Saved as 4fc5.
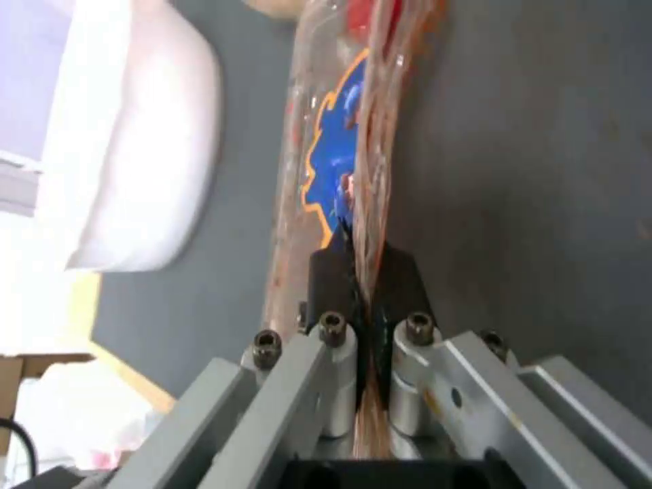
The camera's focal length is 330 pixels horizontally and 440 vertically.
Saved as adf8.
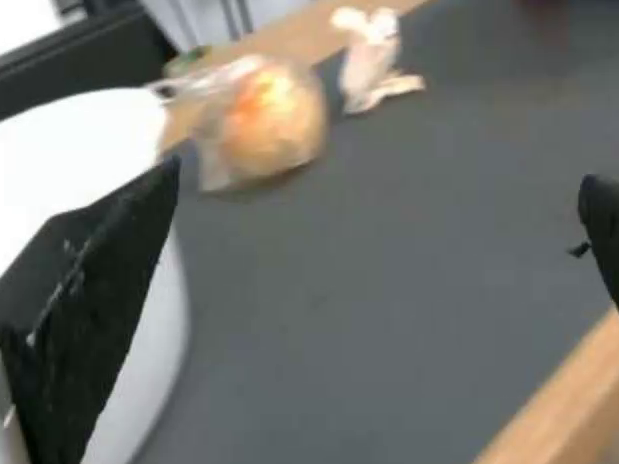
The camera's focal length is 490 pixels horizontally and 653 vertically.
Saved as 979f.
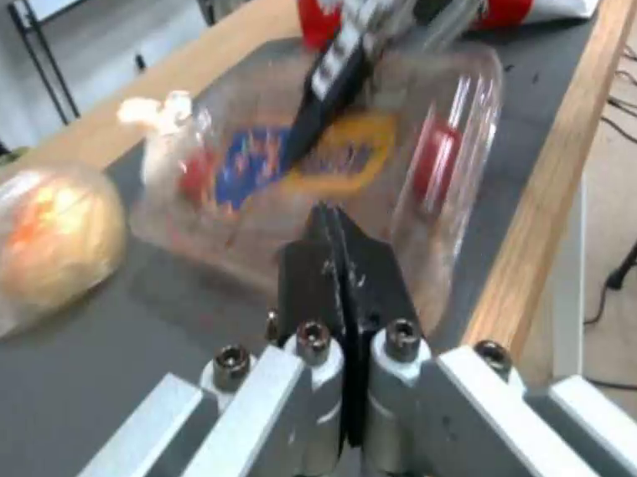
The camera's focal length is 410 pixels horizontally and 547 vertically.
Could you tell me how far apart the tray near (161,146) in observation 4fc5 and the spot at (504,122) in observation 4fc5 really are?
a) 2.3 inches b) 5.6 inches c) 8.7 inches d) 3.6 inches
c
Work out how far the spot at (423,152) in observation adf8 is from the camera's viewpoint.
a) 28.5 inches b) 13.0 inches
b
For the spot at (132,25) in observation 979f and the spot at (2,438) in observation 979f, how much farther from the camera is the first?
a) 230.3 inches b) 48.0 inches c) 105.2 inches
c
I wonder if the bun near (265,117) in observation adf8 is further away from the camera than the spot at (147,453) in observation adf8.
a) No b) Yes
b
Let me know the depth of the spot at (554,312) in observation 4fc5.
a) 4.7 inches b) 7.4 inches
a
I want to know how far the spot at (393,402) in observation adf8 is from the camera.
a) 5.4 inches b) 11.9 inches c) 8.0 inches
c
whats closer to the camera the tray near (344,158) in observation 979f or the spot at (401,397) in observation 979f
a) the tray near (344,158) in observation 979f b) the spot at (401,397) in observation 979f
b
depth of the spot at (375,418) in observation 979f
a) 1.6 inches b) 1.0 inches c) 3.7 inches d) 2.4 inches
c
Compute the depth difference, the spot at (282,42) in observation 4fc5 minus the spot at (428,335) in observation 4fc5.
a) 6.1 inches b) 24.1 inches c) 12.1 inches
a
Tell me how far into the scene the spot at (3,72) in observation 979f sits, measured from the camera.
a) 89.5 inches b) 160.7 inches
a
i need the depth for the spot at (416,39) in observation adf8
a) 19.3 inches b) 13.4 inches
a
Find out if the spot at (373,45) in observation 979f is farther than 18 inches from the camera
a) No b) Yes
a
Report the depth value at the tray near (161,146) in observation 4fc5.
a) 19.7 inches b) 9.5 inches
b
